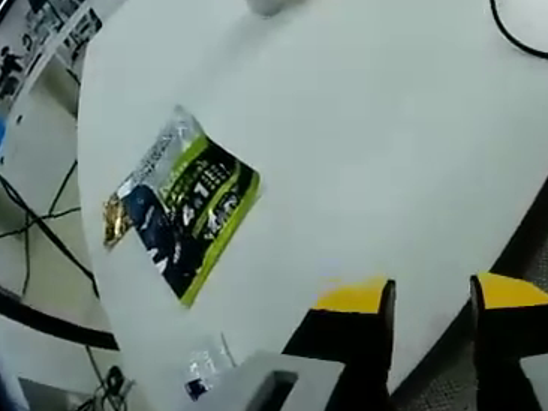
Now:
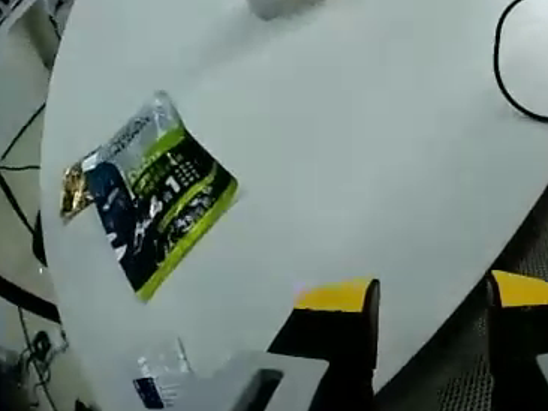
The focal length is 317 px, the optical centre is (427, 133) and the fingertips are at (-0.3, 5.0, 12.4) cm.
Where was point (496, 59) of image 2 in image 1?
[497, 9]
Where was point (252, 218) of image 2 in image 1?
[277, 209]
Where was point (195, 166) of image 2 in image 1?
[220, 168]
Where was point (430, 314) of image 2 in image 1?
[458, 290]
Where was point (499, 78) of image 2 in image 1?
[504, 29]
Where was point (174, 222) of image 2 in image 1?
[207, 226]
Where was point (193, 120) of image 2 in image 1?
[212, 128]
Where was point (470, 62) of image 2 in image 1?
[473, 17]
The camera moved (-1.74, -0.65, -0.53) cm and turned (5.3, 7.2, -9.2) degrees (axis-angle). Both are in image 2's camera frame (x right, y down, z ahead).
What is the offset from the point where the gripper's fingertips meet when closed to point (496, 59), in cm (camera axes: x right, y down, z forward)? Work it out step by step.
Match in image 1: (497, 9)
Lens distortion: too large to triangulate
Depth by eye ≈ 27.0 cm
Right of the camera ≈ 6.0 cm
Down from the camera ≈ -6.5 cm
From the fingertips = (right, down, depth) - fingertips = (6.0, -6.5, 27.0) - (-0.3, 5.0, 12.4) = (6.3, -11.5, 14.6) cm
If I closed now, would that point be between the fingertips? no
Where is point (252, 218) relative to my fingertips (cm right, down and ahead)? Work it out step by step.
Match in image 1: (277, 209)
Lens distortion: too large to triangulate
Depth by eye ≈ 17.0 cm
Right of the camera ≈ -10.9 cm
Down from the camera ≈ 5.3 cm
From the fingertips = (right, down, depth) - fingertips = (-10.9, 5.3, 17.0) - (-0.3, 5.0, 12.4) = (-10.6, 0.3, 4.6) cm
If I closed now, would that point be between the fingertips? no
